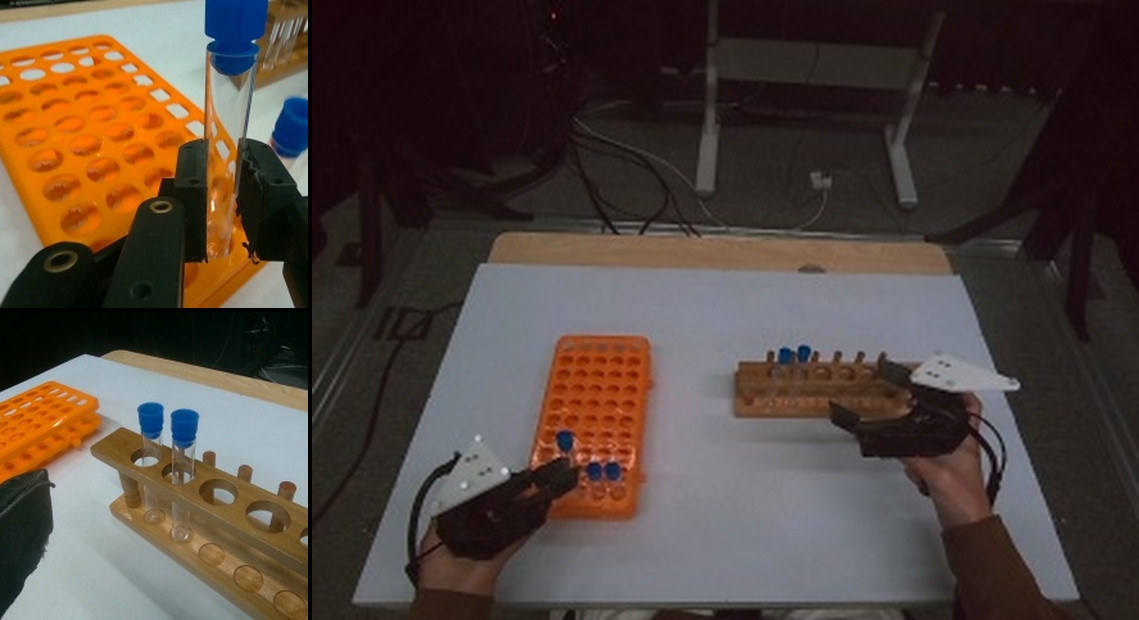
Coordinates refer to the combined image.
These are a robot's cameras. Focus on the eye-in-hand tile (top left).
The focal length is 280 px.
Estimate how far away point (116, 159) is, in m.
0.159
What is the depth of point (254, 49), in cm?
6.4
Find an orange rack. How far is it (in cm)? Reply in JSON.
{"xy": [51, 128], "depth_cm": 17.0}
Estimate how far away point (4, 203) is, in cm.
18.3
